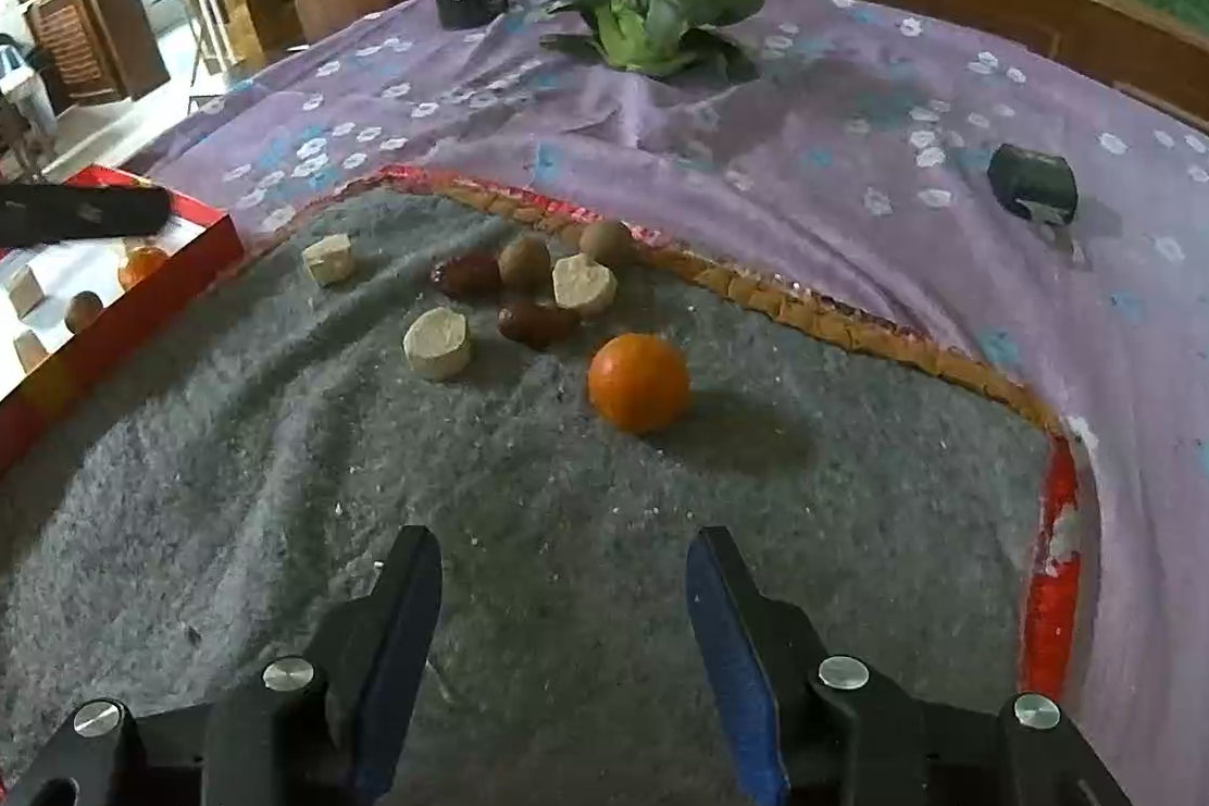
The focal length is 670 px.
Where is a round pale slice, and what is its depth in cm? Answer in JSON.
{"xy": [440, 346], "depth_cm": 25.8}
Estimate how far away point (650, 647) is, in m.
0.183
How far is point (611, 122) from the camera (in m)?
0.392
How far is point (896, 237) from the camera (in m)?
0.297
